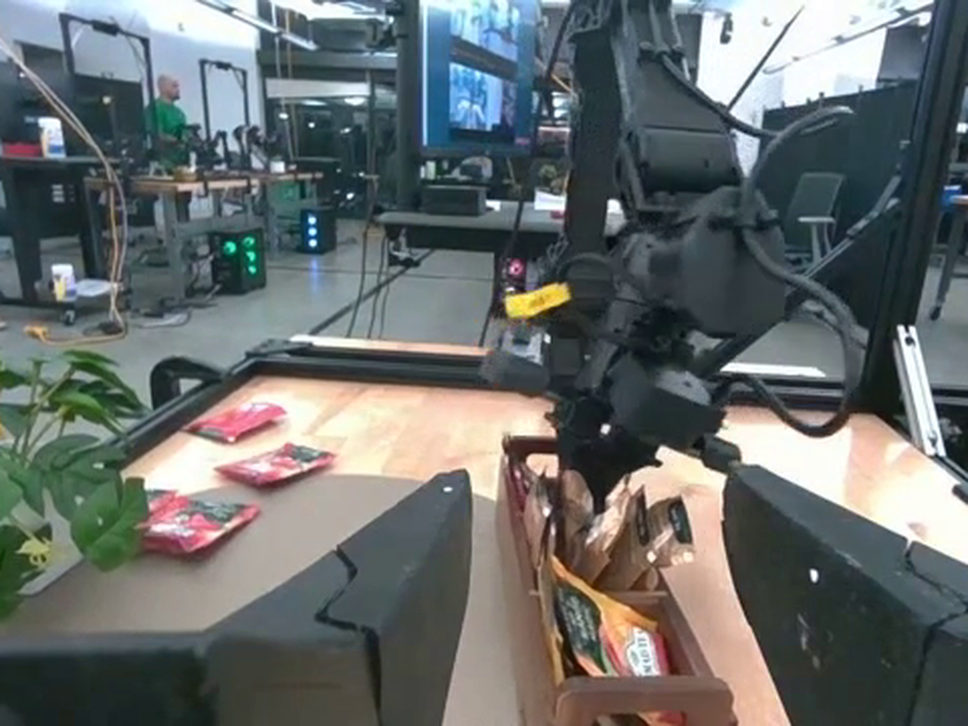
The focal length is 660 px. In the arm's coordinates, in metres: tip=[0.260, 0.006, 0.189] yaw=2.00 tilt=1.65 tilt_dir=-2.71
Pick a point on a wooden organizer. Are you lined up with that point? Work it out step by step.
Wooden organizer: at (636, 696)
Where the gripper would land if it went straight down: below the picture
Gap right in the picture ≈ 0.035 m
Gap up in the picture ≈ 0.101 m
Picture right, in the arm's axes = (cos(yaw), sin(yaw)) = (cos(2.00), sin(2.00)) = (-0.416, 0.909)
Picture up, in the arm's axes = (-sin(yaw), cos(yaw)) = (-0.909, -0.416)
Move = gap right · picture right + gap up · picture up = 0.035 · (-0.416, 0.909) + 0.101 · (-0.909, -0.416) = (-0.106, -0.010) m
Target = tip + move = (0.260, 0.006) + (-0.106, -0.010) = (0.154, -0.004) m
Distance to move = √((-0.106)² + (-0.010)²) = 0.106 m
Lined up (within 0.02 m)? 0.106 ≥ 0.02, so no
